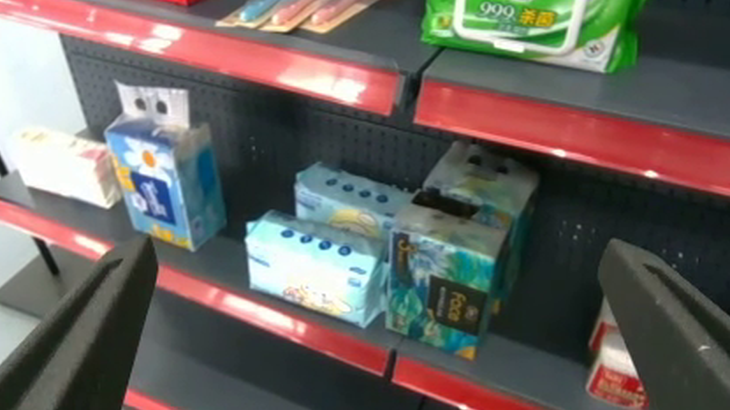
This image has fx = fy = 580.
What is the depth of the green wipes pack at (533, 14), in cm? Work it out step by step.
True size ≈ 18.6 cm
Endpoints: (426, 14), (635, 14)
Apparent size = 635 − 426 = 209 px
Depth = focal length × true size / apparent size = 580 × 18.6 / 209 = 51.6 cm
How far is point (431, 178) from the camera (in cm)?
76.7
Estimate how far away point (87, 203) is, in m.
1.018
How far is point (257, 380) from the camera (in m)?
1.185
